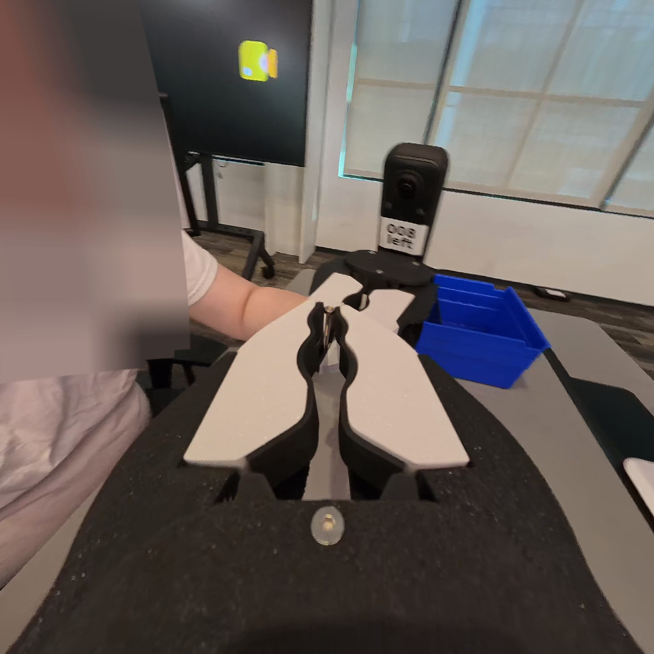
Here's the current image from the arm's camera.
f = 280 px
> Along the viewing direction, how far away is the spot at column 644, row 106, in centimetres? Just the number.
204.2
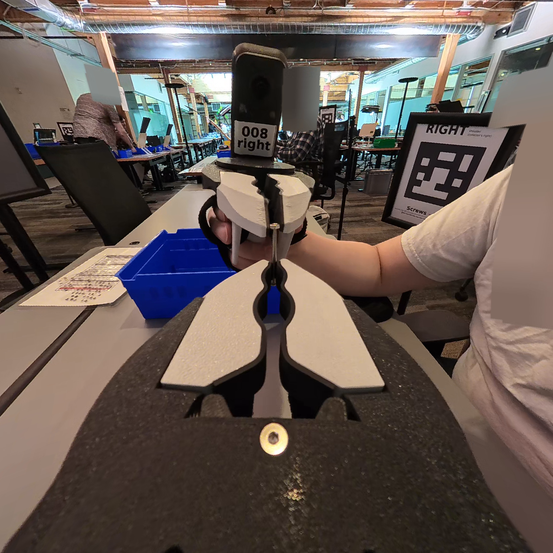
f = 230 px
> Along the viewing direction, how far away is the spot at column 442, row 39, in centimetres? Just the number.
484.5
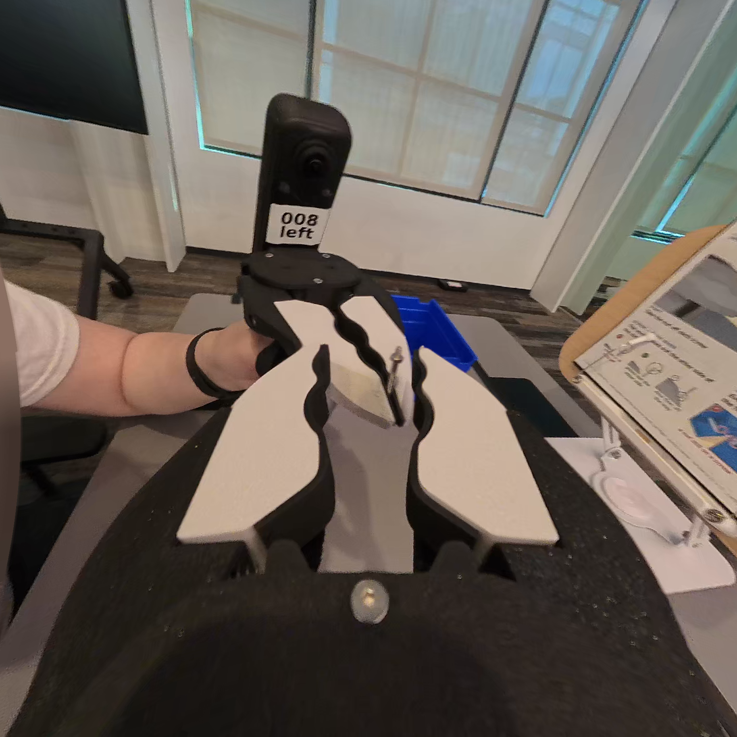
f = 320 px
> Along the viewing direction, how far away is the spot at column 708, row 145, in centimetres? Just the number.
305.8
